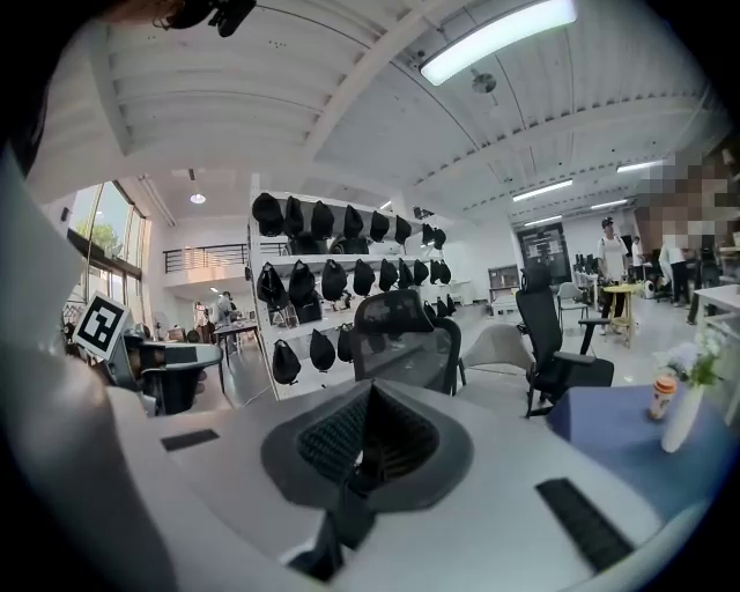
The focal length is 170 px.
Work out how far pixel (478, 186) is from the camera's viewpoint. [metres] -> Roughly 2.883 metres.
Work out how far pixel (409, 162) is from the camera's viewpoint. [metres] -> Roughly 2.179 metres.
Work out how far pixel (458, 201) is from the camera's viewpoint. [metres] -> Roughly 3.509 metres.
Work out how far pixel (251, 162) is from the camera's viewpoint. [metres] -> Roughly 1.395 metres.
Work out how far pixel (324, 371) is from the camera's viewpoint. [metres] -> Roughly 1.030 metres.
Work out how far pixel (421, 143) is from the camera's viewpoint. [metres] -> Roughly 1.805 metres.
